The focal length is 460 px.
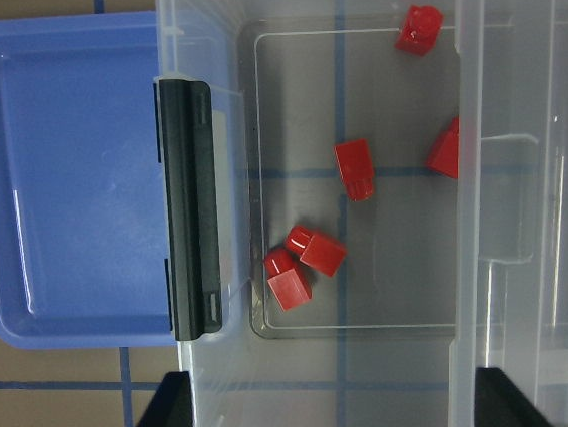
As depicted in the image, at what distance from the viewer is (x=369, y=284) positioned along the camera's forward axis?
1.597 feet

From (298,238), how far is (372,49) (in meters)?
0.198

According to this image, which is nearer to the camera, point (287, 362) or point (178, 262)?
point (178, 262)

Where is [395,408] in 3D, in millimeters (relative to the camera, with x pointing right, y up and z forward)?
(122, -214, 507)

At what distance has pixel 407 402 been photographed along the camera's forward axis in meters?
0.505

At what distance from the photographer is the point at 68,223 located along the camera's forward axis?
1.627 ft

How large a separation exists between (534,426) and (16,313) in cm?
52.4

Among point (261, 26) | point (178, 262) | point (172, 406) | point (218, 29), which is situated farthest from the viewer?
point (261, 26)

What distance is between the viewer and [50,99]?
47.8 centimetres

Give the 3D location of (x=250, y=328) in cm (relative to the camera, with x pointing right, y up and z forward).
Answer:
(-3.5, -12.3, 50.1)

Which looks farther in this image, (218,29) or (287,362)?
(287,362)

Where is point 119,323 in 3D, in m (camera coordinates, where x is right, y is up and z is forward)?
(-0.176, -0.118, 0.502)

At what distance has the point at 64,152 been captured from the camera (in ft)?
1.591

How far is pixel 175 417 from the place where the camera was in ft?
0.418

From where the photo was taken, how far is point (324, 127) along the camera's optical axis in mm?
466

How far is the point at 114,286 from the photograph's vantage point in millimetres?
504

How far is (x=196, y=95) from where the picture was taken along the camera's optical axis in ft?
1.010

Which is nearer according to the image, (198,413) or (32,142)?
(198,413)

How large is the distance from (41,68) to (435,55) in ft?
1.289

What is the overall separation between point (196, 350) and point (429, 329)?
0.270 meters

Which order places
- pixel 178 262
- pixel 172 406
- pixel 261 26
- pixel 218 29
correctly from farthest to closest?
pixel 261 26
pixel 218 29
pixel 178 262
pixel 172 406

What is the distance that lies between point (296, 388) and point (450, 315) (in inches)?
7.26

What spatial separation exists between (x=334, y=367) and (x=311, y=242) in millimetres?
153
